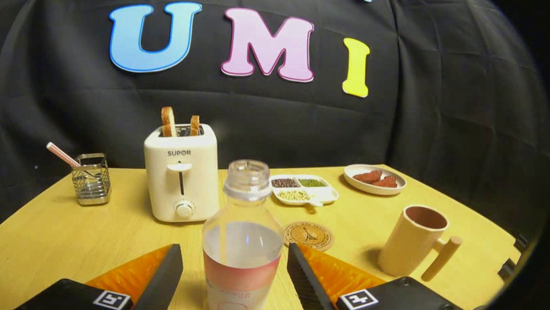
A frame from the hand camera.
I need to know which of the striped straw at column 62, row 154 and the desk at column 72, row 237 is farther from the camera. The striped straw is the farther one.
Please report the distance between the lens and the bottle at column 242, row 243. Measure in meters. Somewhere near 0.12 m.
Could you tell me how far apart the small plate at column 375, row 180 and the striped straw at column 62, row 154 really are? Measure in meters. Straight line: 0.77 m.
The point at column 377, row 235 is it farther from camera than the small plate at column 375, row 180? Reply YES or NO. NO
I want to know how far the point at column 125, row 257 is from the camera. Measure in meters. The point at column 125, row 257 sits about 0.21 m away.
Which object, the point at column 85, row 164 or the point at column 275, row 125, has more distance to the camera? The point at column 275, row 125 is the more distant one.
